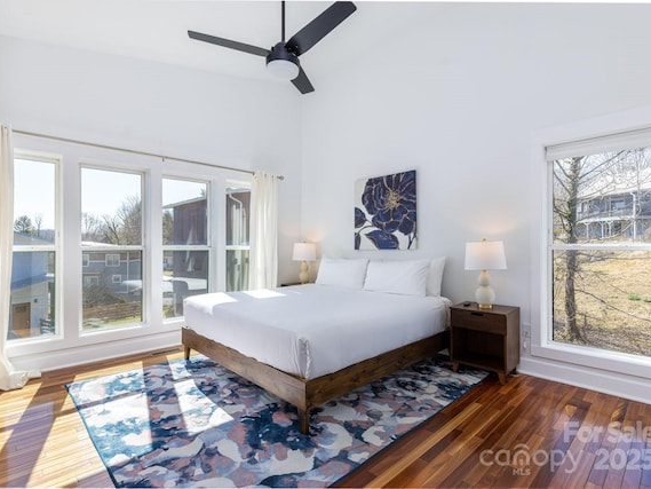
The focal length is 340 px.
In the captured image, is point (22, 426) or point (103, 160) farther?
point (103, 160)

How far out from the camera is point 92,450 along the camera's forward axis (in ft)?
6.17

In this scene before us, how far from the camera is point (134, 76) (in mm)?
3580

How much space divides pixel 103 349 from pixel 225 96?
324 cm

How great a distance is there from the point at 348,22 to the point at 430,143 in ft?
5.18

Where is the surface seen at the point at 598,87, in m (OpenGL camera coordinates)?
(2.16, 1.24, -2.76)

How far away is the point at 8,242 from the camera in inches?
111

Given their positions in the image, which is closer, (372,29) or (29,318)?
(29,318)

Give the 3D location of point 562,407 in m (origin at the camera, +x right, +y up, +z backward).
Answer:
(1.67, -1.15, -2.47)

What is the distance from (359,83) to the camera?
4488mm

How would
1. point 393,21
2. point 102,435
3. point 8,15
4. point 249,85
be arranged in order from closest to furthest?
point 102,435 → point 8,15 → point 393,21 → point 249,85

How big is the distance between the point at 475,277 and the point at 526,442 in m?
1.68

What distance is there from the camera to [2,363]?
2.71 metres

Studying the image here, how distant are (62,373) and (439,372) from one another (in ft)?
11.1

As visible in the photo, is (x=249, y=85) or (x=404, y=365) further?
(x=249, y=85)

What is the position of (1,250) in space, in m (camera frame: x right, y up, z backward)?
(-2.70, -0.05, -2.77)

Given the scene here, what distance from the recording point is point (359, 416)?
7.48 feet

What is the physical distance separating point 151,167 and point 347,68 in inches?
112

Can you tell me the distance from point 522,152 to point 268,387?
2943 mm

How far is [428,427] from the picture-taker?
7.10 ft

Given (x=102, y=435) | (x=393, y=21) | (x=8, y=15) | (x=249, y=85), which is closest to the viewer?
(x=102, y=435)

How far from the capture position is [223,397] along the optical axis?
2518 millimetres

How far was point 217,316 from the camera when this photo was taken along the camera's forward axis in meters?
2.76
